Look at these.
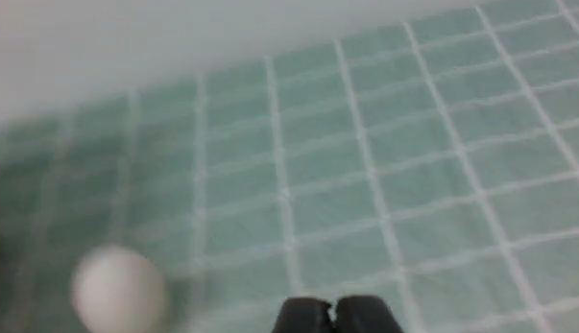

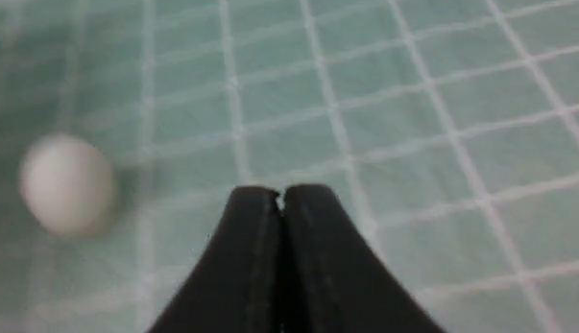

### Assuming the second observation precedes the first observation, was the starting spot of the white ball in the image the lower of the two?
No.

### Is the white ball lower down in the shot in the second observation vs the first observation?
No.

